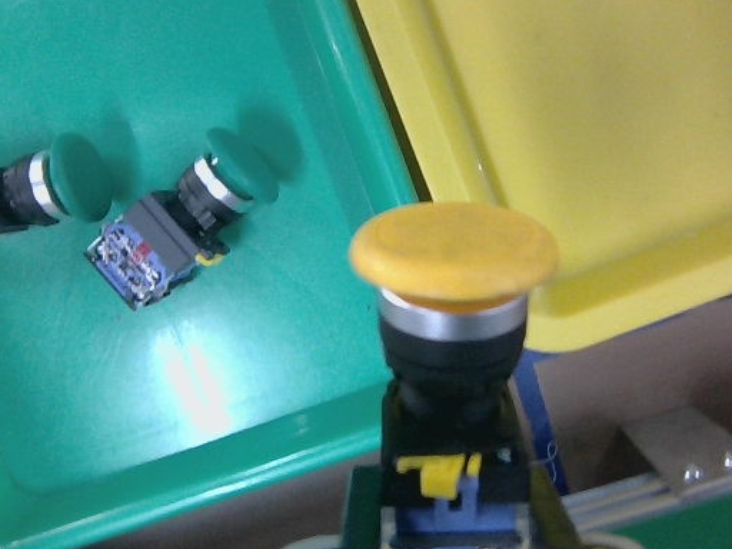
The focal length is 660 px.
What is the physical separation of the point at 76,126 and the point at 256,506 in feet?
0.637

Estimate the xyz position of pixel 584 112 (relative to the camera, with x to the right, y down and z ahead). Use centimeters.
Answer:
(9.3, -6.9, 27.9)

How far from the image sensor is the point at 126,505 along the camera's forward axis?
1.004 feet

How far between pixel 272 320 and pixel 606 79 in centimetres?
18.1

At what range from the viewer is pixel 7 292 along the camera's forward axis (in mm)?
317

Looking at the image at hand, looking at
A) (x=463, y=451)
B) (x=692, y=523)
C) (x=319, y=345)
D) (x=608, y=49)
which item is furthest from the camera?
(x=319, y=345)

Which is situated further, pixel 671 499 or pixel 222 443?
pixel 222 443

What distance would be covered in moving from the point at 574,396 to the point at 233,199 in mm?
173

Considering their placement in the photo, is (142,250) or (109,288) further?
(109,288)

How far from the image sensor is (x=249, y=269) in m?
0.304

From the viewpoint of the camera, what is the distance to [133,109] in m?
0.299

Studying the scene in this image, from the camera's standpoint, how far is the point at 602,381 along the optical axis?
0.296m

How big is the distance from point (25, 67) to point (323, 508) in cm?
24.2

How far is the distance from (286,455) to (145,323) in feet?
0.294

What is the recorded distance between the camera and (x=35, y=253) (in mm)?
314

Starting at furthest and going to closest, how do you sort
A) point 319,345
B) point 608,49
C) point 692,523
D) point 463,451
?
point 319,345 > point 608,49 > point 692,523 > point 463,451

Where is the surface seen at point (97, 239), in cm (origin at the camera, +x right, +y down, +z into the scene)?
(-11.1, -1.5, 28.1)

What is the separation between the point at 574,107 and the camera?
10.98 inches

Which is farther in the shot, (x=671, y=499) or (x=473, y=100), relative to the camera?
(x=473, y=100)

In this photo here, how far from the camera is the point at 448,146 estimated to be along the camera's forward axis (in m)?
0.258

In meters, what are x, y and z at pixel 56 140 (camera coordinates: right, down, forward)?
(-0.125, -0.054, 0.275)

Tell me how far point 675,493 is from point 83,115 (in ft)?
0.943

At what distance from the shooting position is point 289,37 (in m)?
0.286
